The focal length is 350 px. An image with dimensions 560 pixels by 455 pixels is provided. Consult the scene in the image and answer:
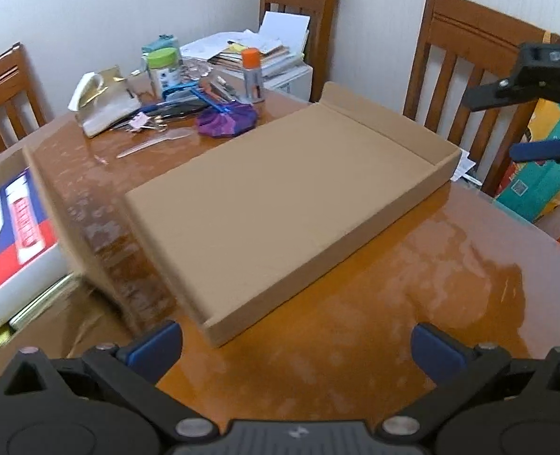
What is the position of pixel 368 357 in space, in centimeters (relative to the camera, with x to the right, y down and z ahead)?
(6.0, 8.9, 22.6)

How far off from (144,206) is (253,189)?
115 mm

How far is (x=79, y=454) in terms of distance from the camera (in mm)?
47

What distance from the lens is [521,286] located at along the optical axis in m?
0.25

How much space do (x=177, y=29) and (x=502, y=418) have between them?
1.35 m

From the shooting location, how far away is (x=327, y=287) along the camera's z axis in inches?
10.54

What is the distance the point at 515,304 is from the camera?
23.9 cm

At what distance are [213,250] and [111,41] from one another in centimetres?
106.9

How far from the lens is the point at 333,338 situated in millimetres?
239

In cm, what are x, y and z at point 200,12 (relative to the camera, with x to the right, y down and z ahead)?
(-30.3, -79.4, 110.5)

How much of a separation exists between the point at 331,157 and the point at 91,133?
0.36 meters

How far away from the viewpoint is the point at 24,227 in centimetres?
21.8

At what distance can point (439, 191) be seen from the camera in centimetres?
33.4

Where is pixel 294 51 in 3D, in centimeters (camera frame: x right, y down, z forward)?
(4.1, -59.8, 109.3)

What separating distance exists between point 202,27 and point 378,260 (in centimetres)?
122.4

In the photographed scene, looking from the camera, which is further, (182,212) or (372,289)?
(182,212)

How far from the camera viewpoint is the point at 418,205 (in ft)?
1.06

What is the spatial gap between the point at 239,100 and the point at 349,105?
6.01 inches

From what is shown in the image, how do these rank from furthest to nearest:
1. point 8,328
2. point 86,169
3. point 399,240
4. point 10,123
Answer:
1. point 10,123
2. point 86,169
3. point 399,240
4. point 8,328

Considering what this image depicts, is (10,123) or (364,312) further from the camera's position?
(10,123)

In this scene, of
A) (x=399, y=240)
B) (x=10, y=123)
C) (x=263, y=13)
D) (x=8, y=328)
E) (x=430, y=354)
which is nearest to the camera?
(x=430, y=354)

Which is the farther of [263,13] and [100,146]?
[263,13]

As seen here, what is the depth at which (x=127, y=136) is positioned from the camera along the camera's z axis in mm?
456
